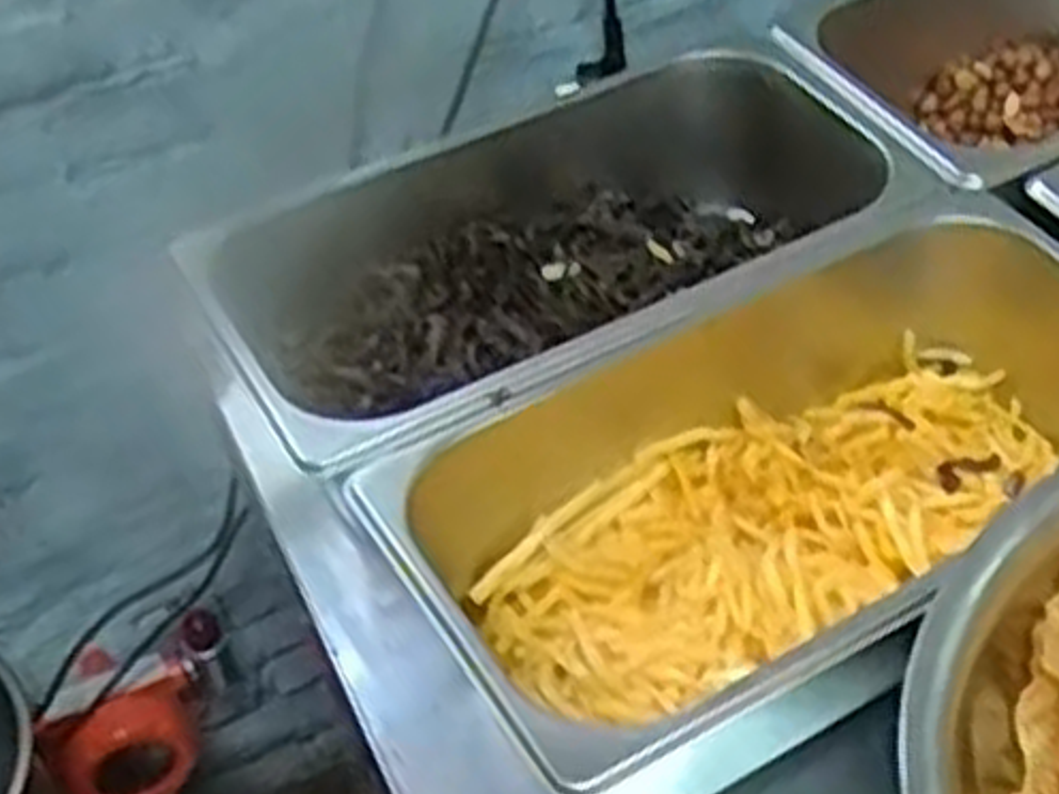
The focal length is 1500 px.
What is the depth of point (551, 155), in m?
0.675
